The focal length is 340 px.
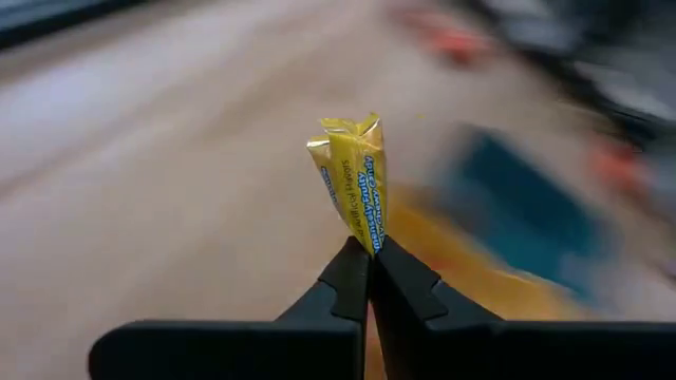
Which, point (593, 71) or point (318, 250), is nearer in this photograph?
point (318, 250)

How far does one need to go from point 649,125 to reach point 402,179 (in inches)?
16.00

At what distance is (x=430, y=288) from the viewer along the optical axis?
0.070 metres

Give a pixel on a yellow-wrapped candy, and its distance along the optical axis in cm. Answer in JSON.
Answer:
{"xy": [354, 181], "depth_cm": 9.5}

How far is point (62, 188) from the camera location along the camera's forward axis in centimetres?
21.5

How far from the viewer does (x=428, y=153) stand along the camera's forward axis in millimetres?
356

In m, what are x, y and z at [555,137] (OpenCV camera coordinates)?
(0.295, -0.076, 0.466)

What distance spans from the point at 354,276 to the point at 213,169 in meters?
0.212

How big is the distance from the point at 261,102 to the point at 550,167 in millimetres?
358

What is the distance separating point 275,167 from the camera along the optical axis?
0.921ft

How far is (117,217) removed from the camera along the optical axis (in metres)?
0.219

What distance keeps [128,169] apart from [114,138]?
0.027 meters

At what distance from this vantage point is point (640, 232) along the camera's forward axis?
0.429 metres

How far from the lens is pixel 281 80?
33.0 centimetres

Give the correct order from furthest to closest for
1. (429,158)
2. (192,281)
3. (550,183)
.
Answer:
(429,158), (550,183), (192,281)

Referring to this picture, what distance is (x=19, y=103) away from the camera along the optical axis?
0.754 ft

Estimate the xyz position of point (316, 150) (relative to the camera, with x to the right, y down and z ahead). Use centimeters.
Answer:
(-0.7, -1.2, 9.8)

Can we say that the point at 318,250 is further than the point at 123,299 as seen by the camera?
Yes
